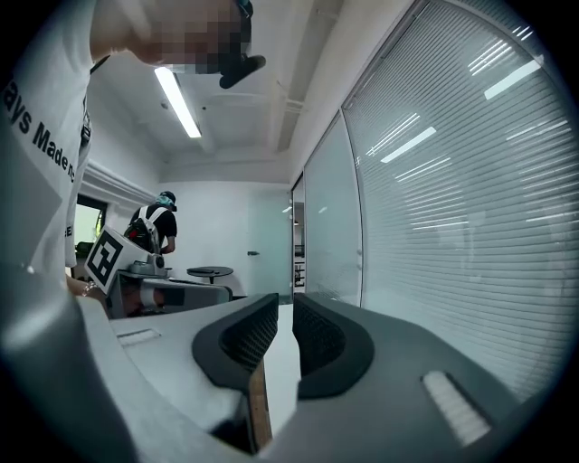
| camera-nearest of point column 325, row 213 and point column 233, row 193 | point column 325, row 213 |
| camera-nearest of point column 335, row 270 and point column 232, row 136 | point column 335, row 270 |
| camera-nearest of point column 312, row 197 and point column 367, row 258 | point column 367, row 258 |
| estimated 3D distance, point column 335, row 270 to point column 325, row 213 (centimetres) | 69 |
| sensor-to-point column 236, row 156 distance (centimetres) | 347 |
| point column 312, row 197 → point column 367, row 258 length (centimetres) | 133 |
